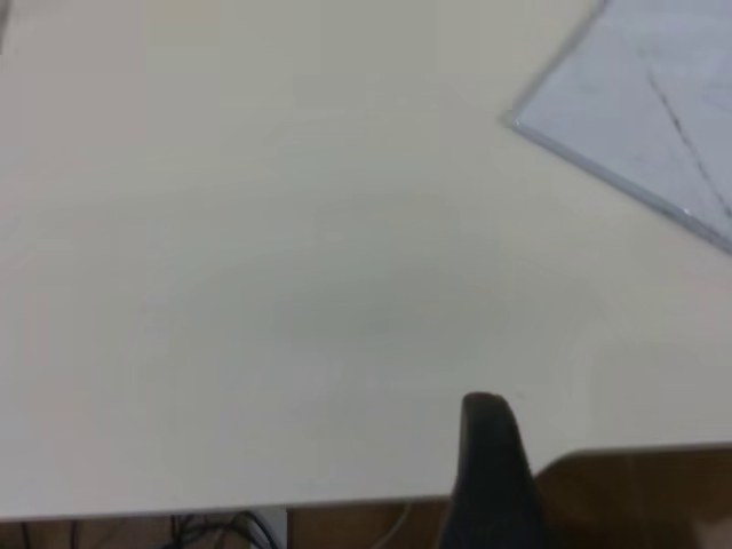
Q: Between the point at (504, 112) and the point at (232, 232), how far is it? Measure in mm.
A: 238
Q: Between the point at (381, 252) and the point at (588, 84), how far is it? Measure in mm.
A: 227
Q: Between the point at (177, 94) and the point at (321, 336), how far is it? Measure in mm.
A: 252
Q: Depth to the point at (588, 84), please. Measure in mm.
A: 575
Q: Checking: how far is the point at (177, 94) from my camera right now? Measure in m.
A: 0.586
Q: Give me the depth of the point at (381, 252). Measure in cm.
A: 51.7
